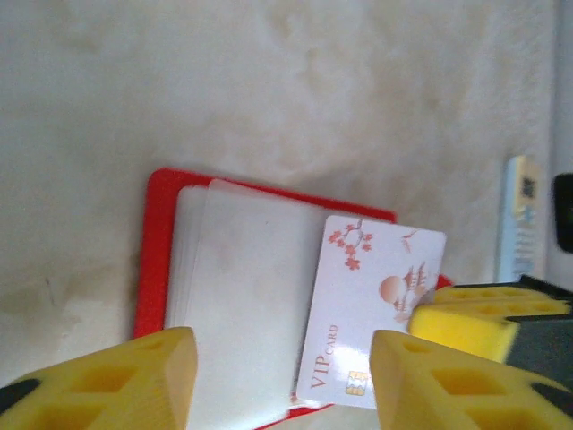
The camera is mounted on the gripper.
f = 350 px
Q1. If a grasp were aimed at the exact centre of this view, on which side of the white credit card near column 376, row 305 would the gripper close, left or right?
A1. Left

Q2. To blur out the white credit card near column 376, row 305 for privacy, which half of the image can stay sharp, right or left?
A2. Left

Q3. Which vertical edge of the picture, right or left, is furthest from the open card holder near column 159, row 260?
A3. Right

